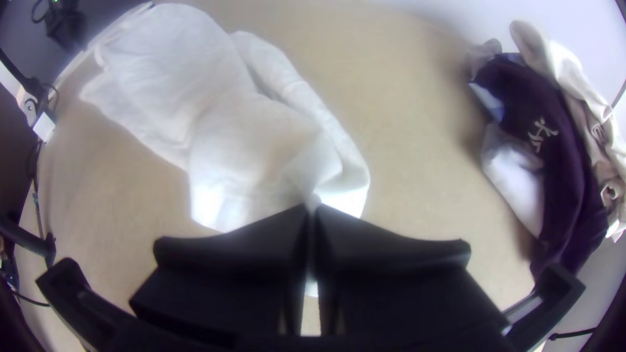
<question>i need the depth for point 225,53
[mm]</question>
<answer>Point 225,53 appears at a camera distance of 230 millimeters.</answer>
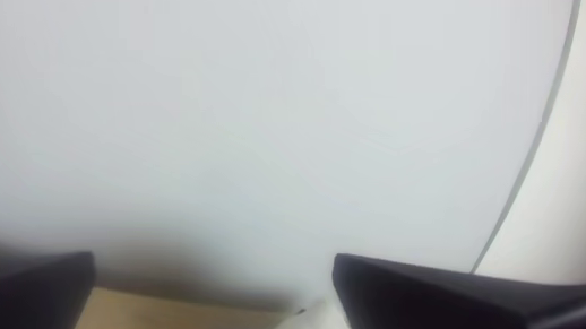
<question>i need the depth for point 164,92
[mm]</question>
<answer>Point 164,92 appears at a camera distance of 481 millimeters.</answer>
